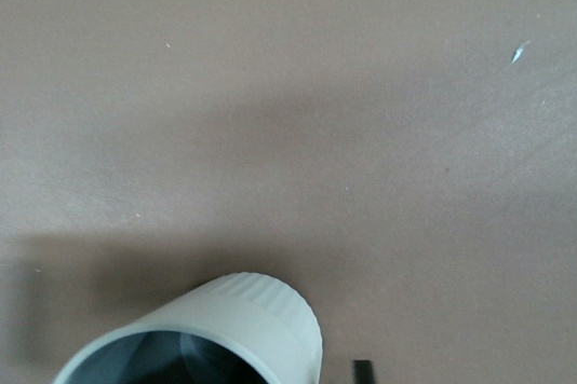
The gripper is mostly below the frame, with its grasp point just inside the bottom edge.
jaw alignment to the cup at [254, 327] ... 0.6 inches to the left, then 1.2 inches up
